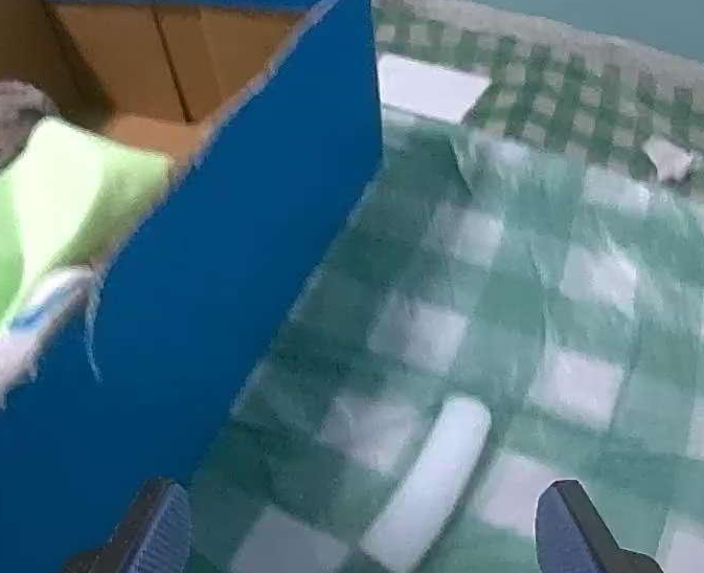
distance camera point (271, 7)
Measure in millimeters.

Approximately 279 millimeters.

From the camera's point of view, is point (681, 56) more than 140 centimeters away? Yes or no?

no

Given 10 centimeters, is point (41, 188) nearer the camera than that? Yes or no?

no

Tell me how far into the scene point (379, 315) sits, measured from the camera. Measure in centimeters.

About 27.8 centimeters from the camera.

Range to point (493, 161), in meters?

I'd estimate 0.330 meters.

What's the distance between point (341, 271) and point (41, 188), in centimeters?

I'd say 14.2 centimeters.

